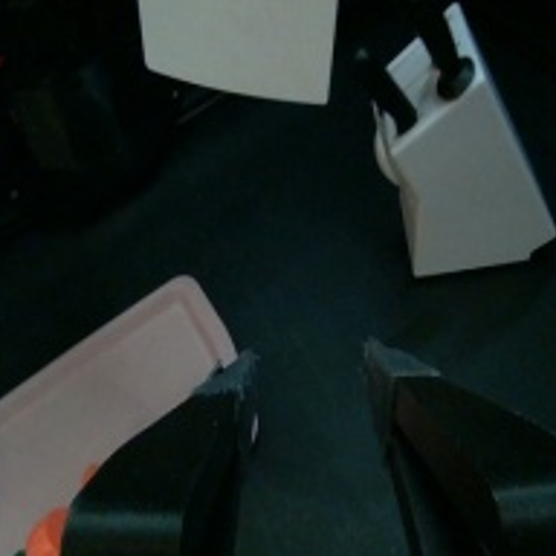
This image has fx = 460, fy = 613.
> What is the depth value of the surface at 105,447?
0.350 meters.
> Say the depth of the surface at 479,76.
0.274 meters.
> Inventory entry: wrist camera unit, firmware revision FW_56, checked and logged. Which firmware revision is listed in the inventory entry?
FW_56
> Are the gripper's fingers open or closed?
Open
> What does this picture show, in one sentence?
A dimly lit view past two dark gripper fingers shows a dark surface with a pale pinkish tray, a white block holding black-handled items, and a flat white piece at the top.
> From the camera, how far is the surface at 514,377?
0.313 meters.
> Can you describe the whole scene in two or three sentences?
The scene is dim, with a dark surface seen between two black gripper fingers. A pale pinkish tray with something orange near it is at the lower left, and a white block holding black-handled items stands at the upper right. A flat white piece reaches in from the top edge, and the upper left is too dark to make out clearly.
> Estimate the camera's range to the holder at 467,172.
0.307 meters.
